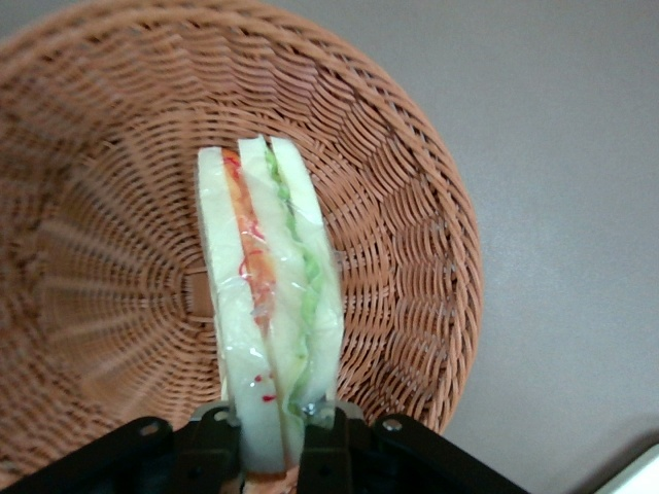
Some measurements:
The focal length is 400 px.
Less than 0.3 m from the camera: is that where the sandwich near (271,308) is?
Yes.
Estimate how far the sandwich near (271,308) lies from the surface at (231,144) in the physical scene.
14.7 cm.
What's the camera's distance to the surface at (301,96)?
21.2 cm.
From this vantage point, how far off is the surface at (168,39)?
19.1 cm.
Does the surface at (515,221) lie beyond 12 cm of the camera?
Yes.
